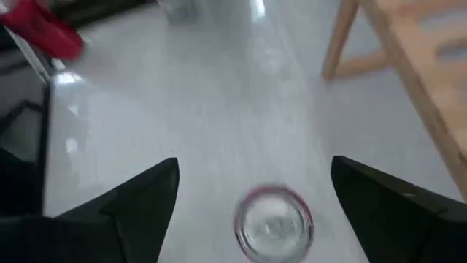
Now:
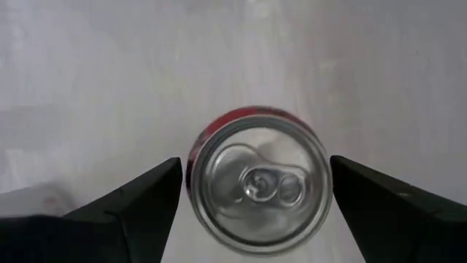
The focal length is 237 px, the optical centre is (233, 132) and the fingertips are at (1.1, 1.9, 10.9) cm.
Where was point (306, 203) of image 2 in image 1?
[298, 232]
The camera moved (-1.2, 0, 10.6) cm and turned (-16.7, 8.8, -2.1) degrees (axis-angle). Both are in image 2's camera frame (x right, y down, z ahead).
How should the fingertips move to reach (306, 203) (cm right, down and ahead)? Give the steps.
In image 1: (298, 232)
Lens distortion: small
Without the rotation = (298, 232) rotated by (16.7, -8.8, 2.1) degrees = (255, 157)
Shift in x = 255 - 306 = -51 px
Pixels from centre = 255 - 233 = 22 px
Depth = (focal length · move right - pixels from centre · move ahead) / shift = (237 · (-1.2) - 22 · 10.6) / (-51) = (-284.4 - 233.2) / (-51) = -517.6 / (-51) = 10.1 cm
Right of the camera = (x - centre x) · depth / focal length = (306 - 233) · 10.1 / 237 = 3.1 cm
Down from the camera = (y - centre y) · depth / focal length = (203 - 132) · 10.1 / 237 = 3.0 cm
From the fingertips = (right, down, depth) - fingertips = (3.1, 3.0, 10.1) - (1.1, 1.9, 10.9) = (2.0, 1.1, -0.8) cm
Between the fingers? maybe
